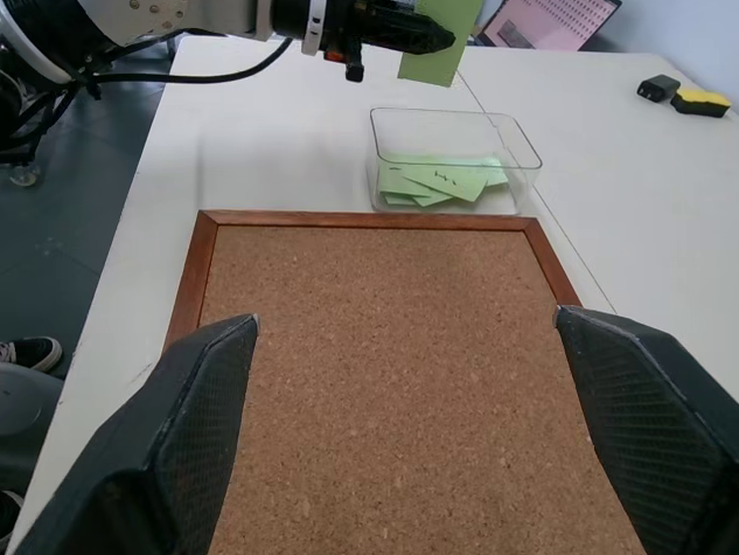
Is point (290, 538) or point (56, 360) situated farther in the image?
point (56, 360)

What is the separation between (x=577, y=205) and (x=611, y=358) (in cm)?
40.0

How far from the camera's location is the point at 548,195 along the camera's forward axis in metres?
0.445

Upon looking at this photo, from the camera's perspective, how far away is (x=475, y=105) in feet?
1.804

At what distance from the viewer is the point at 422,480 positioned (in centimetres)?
24.3

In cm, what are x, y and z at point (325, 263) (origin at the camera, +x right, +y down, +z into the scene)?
(-3.3, -1.0, 34.5)

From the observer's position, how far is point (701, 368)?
0.068 metres

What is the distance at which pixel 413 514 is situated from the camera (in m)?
0.231

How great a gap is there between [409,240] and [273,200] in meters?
0.122

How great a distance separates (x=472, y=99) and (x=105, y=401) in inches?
19.60

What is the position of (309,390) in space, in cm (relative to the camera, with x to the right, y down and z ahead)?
(-3.5, 6.7, 27.1)

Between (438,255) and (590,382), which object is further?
(438,255)

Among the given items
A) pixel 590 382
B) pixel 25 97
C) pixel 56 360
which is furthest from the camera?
pixel 56 360

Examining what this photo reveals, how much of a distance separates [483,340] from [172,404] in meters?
0.271

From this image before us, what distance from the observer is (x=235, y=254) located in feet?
1.125

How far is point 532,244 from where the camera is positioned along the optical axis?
385 millimetres

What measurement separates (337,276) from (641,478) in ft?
0.903

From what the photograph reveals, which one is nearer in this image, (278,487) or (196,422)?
(196,422)

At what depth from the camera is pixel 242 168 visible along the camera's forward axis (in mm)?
421

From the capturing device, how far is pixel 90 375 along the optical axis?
27.4cm

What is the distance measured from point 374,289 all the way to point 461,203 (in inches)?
5.61

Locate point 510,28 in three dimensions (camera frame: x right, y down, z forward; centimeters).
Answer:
(33.1, -58.4, 107.1)

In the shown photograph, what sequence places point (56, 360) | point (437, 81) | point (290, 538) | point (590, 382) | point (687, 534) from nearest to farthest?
point (687, 534) → point (590, 382) → point (290, 538) → point (437, 81) → point (56, 360)
